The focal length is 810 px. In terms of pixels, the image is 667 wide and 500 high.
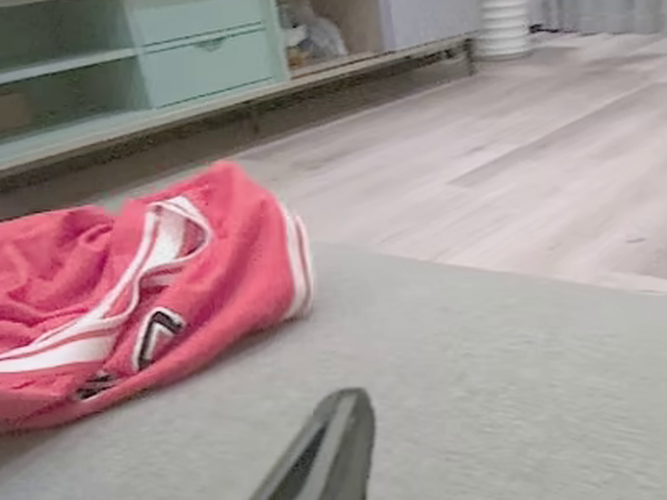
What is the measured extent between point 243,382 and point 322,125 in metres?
2.344

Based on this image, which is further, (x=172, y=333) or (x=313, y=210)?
(x=313, y=210)

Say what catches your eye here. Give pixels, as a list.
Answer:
- garment (31, 313)

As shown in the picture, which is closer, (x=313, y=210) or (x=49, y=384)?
(x=49, y=384)

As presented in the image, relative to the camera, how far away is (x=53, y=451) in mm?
374

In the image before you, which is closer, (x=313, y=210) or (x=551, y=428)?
(x=551, y=428)

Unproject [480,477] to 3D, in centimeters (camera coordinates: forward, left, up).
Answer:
(28.8, -5.3, -8.4)

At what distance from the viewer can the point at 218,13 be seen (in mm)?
2376

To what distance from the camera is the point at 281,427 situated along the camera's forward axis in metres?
0.350

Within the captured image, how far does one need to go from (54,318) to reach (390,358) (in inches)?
7.10

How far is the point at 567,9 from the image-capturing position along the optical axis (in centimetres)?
390.5

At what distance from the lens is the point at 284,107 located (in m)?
3.061

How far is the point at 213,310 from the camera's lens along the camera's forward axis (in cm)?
43.7

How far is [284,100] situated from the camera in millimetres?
3105

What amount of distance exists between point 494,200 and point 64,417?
1474 millimetres

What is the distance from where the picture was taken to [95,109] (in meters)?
2.409

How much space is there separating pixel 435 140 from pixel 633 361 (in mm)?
2037

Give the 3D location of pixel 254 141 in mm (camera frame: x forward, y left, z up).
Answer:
(2591, 220, 316)
